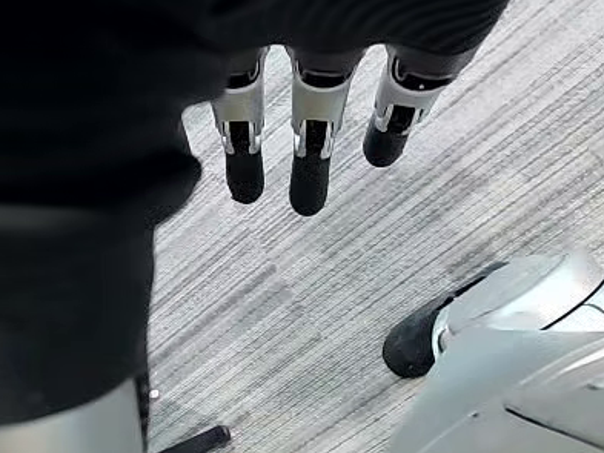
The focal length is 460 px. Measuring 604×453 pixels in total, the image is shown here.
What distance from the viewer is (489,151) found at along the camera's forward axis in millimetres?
558

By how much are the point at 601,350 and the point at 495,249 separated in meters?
0.42

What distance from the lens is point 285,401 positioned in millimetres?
595

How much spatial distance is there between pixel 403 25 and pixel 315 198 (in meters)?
0.12

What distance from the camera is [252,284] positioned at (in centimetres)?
63.3

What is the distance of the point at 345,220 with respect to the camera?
1.976ft

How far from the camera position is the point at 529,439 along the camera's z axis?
11.5 cm

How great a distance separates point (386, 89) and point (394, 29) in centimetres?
7.1

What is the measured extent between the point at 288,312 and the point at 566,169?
0.36 meters

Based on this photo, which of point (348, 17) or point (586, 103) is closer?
point (348, 17)

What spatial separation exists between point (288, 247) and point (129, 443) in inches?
22.11

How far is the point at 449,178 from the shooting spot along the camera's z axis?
0.57m

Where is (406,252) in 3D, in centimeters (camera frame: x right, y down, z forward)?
(12.6, 3.2, 57.2)

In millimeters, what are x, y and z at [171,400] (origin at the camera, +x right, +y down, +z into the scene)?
(-185, 246, 651)

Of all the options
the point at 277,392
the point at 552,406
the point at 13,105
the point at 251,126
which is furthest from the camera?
the point at 277,392

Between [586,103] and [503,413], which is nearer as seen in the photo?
[503,413]

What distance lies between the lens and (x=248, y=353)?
0.62 meters

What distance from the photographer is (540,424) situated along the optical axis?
0.12m

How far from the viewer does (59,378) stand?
0.05m

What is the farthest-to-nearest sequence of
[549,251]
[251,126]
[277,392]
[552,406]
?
1. [277,392]
2. [549,251]
3. [251,126]
4. [552,406]

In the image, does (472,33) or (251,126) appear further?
(251,126)

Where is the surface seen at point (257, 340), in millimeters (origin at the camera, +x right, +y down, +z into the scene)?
(-60, 152, 620)
